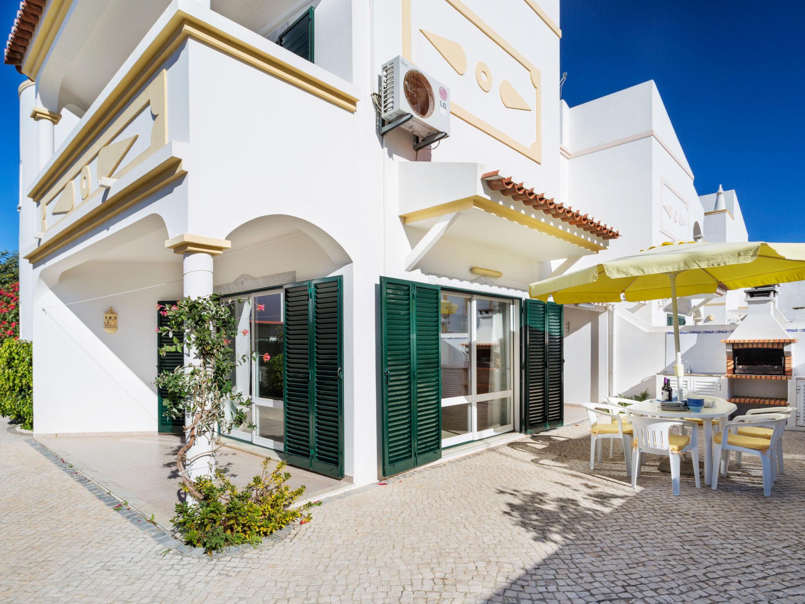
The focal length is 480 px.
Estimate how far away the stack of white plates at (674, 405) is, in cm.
583.2
